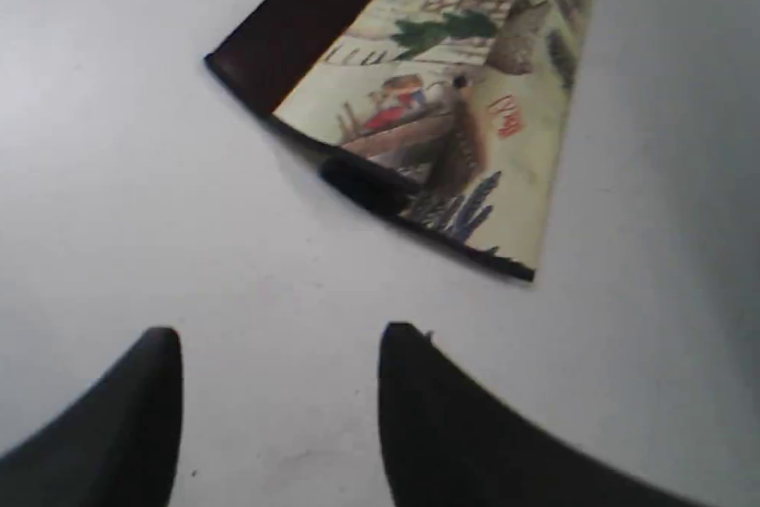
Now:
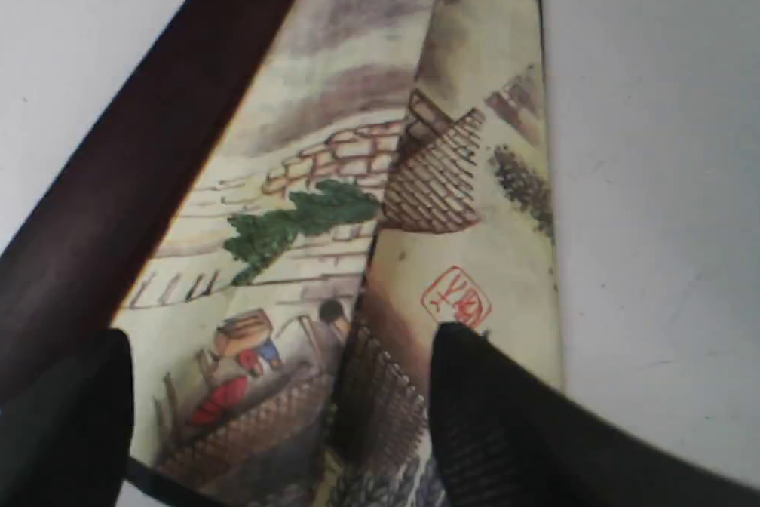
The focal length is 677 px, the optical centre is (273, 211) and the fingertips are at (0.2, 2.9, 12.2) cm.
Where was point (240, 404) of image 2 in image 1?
[399, 120]
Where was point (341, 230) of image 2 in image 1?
[474, 39]
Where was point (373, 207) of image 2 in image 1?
[495, 31]
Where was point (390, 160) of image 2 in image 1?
[509, 7]
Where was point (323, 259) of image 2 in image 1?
[460, 53]
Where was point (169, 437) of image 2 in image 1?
[349, 132]
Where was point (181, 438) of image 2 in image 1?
[359, 133]
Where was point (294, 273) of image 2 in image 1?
[440, 58]
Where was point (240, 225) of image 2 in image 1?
[404, 26]
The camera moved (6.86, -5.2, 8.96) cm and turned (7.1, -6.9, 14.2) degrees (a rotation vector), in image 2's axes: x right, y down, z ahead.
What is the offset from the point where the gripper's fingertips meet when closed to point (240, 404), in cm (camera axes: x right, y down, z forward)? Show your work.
Match in image 1: (399, 120)
Lens distortion: small
Corrected for the turn = (399, 120) rotated by (-7.1, 6.9, -14.2) degrees = (466, 164)
Disparity in y = 164 - 404 = -240 px
Pixels from centre = 164 - 211 = -47 px
Depth = (focal length × move down - pixels from centre × move ahead) / disparity = (677 × (-5.2) - (-47) × 8.96) / (-240) = (-3520.4 - (-421.12)) / (-240) = -3099.28 / (-240) = 12.9 cm
Right of the camera = (x - centre x) × depth / focal length = (240 - 273) × 12.9 / 677 = -0.6 cm
Down from the camera = (y - centre y) × depth / focal length = (404 - 211) × 12.9 / 677 = 3.7 cm
Offset = (right, down, depth) - fingertips = (-0.6, 3.7, 12.9) - (0.2, 2.9, 12.2) = (-0.8, 0.8, 0.7) cm
Is that point where the fingertips would close? yes
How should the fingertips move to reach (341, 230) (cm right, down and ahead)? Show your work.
Match in image 1: (474, 39)
Lens distortion: small
Corrected for the turn = (474, 39) rotated by (-7.1, 6.9, -14.2) degrees = (519, 66)
Disparity in x = 519 - 341 = 178 px
Pixels from centre = 519 - 273 = 246 px
Depth = (focal length × move right - pixels from centre × move ahead) / disparity = (677 × 6.86 - 246 × 8.96) / 178 = (4644.22 - 2204.16) / 178 = 2440.06 / 178 = 13.7 cm
Right of the camera = (x - centre x) × depth / focal length = (341 - 273) × 13.7 / 677 = 1.4 cm
Down from the camera = (y - centre y) × depth / focal length = (230 - 211) × 13.7 / 677 = 0.4 cm
Offset = (right, down, depth) - fingertips = (1.4, 0.4, 13.7) - (0.2, 2.9, 12.2) = (1.2, -2.5, 1.5) cm
Is that point where the fingertips would close? no
